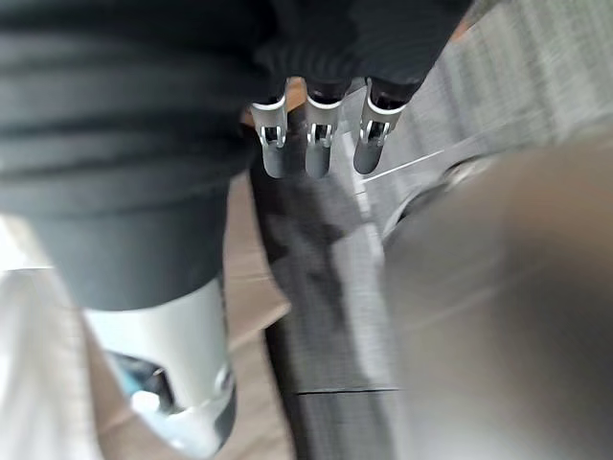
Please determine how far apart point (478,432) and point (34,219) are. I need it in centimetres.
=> I'd say 19.0 centimetres.
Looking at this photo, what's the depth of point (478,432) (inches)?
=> 5.6 inches, roughly.
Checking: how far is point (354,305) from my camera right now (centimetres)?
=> It's 60.1 centimetres away.
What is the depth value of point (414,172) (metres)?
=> Looks like 0.572 metres.
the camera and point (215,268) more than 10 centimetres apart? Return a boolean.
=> false
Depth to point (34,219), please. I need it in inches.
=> Looks like 1.9 inches.
